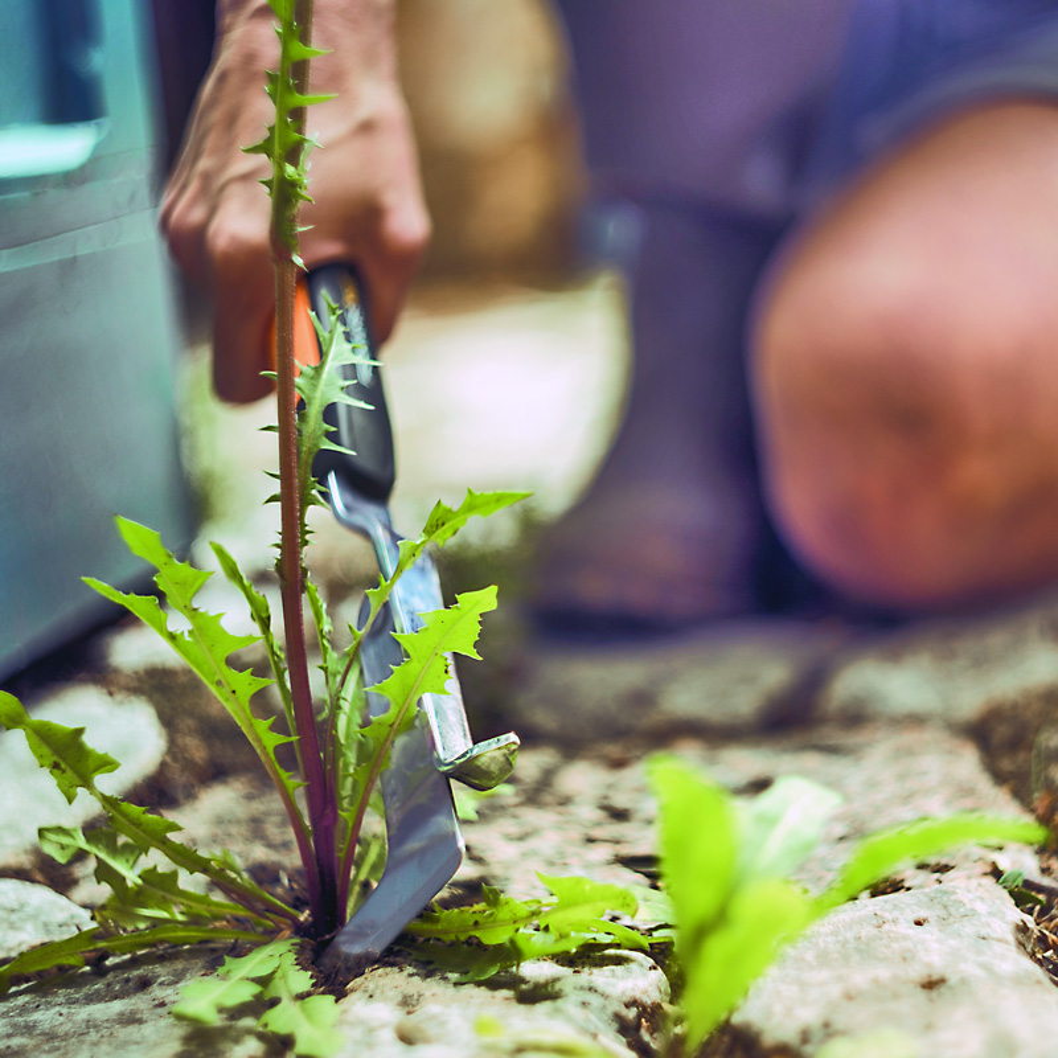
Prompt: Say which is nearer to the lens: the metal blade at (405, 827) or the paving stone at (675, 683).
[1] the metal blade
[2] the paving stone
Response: 1

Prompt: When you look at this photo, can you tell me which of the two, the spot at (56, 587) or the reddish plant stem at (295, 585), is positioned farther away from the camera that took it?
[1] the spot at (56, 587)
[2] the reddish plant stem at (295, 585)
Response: 1

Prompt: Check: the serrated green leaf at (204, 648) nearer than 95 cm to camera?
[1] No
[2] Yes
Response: 2

